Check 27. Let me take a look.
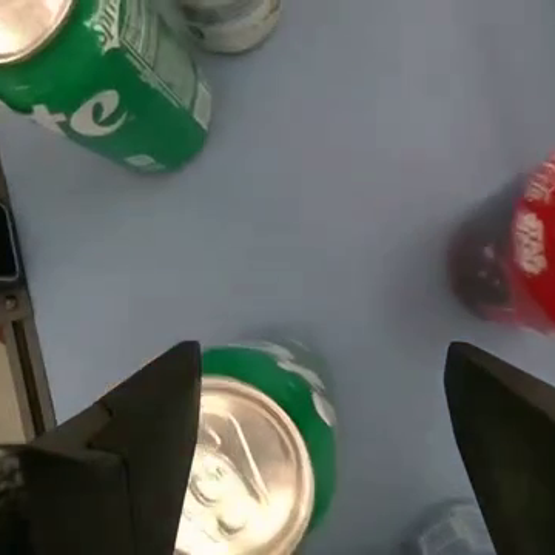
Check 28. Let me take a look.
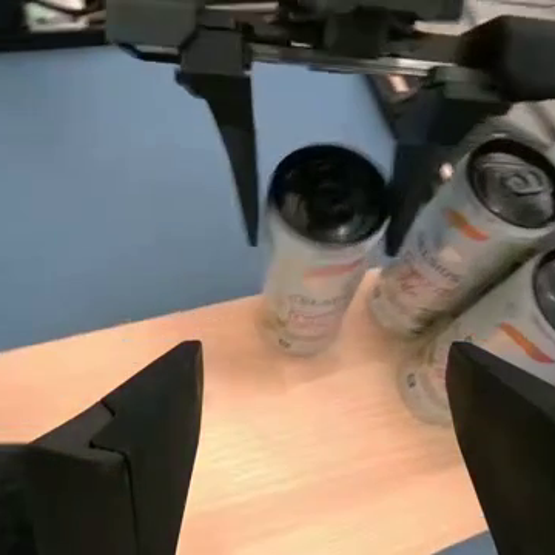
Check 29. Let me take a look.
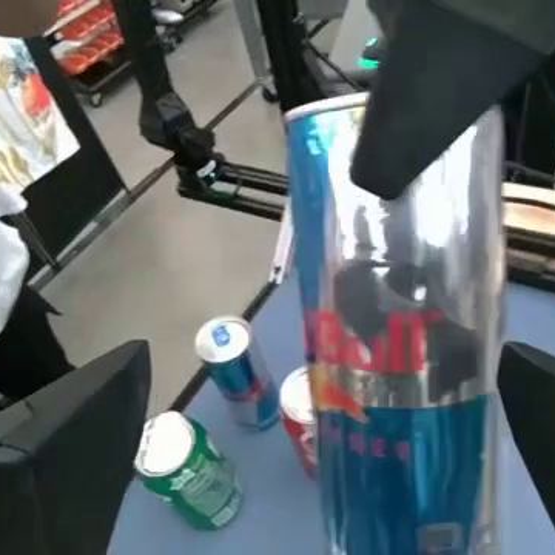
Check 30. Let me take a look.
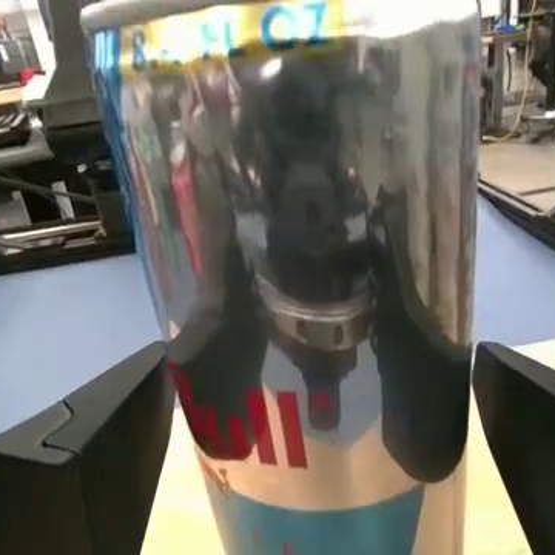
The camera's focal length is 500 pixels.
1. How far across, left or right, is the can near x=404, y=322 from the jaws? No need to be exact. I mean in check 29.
Maybe 2 cm right.
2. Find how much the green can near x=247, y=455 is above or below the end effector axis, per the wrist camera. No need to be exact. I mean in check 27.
Estimate: 3 cm down.
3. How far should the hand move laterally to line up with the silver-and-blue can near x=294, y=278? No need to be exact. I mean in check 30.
It's 1 cm left.
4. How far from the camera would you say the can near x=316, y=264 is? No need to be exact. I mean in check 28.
Roughly 22 cm.
